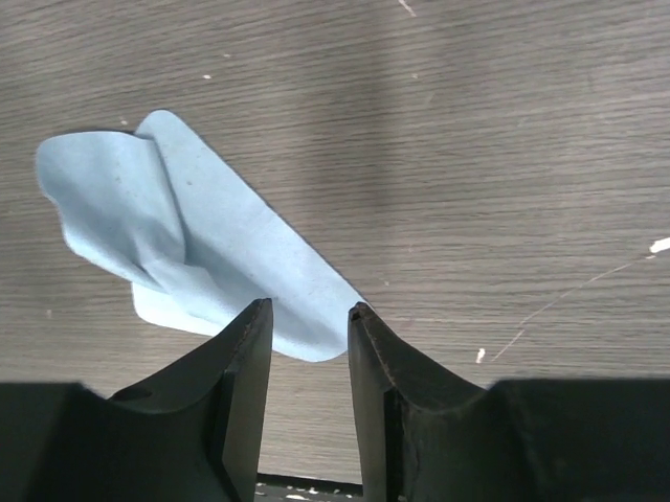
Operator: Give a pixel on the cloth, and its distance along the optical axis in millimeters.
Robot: <180, 251>, 205 millimeters
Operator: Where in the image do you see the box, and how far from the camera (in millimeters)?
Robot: I don't see any box in this image.
